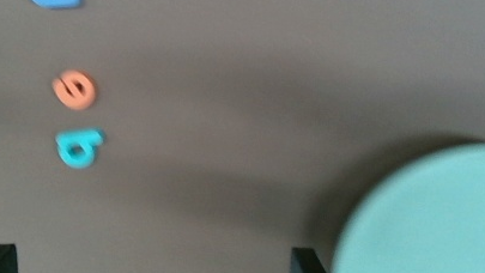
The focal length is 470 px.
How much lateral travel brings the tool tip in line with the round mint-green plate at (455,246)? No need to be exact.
8in right, roughly.
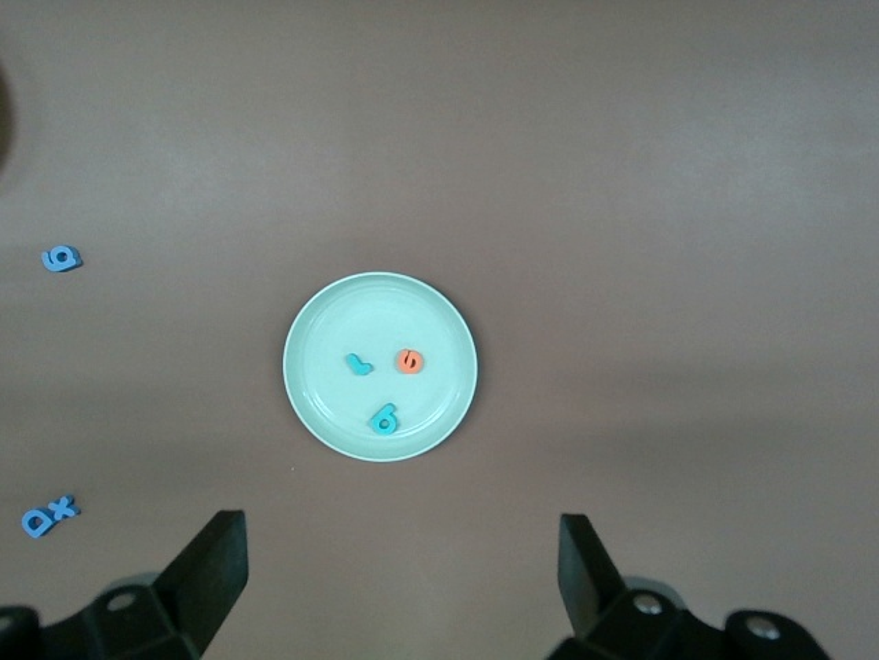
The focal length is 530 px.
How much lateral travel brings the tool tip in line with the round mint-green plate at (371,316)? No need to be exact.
2in left, roughly.
